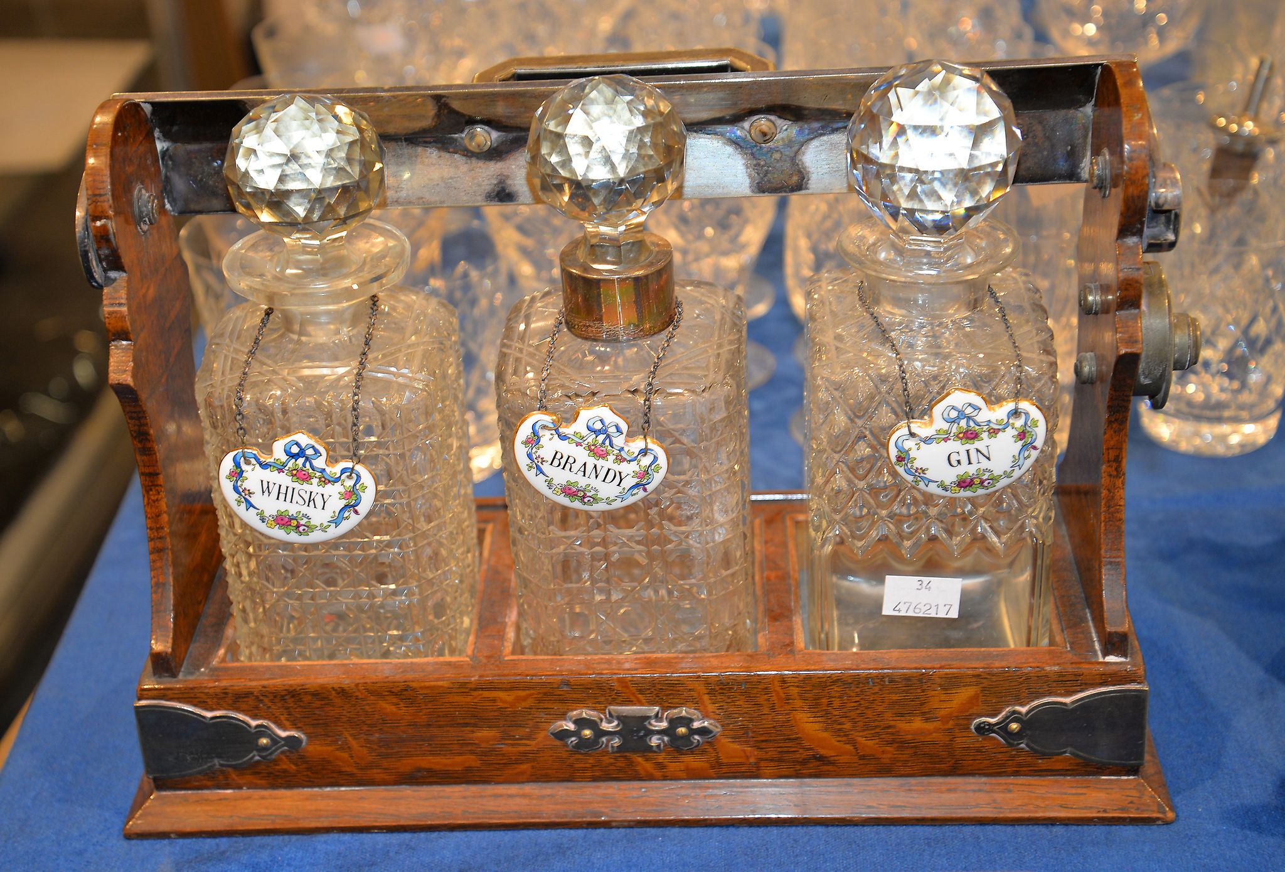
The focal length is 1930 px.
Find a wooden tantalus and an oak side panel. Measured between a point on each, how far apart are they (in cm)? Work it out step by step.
Wooden tantalus: pixel (634, 701), depth ≈ 69.8 cm
Oak side panel: pixel (154, 371), depth ≈ 69.3 cm
Difference in the image plane ≈ 21.0 cm
Depth difference = 69.8 - 69.3 = 0.5 cm
Total distance = sqrt(difference in the image plane^2 + depth difference^2) = sqrt(21.0^2 + 0.5^2) = 21.0 cm
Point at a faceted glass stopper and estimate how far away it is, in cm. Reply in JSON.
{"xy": [933, 148], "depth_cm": 63.0}
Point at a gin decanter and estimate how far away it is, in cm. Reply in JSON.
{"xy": [928, 385], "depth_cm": 67.1}
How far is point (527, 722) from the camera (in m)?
0.70
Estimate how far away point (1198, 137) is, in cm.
86.2
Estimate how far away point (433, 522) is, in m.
0.72
